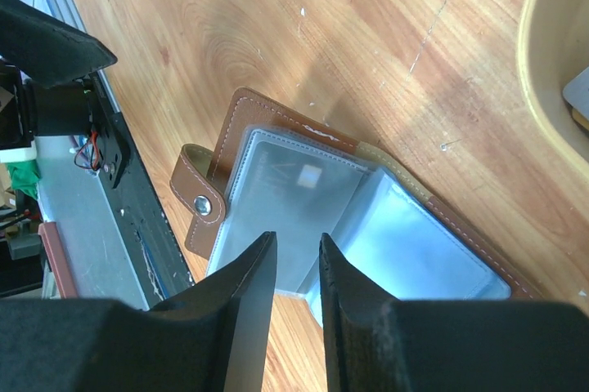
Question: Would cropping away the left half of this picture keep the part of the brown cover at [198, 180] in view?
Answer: no

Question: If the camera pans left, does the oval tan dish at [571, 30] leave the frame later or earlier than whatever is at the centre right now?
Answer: earlier

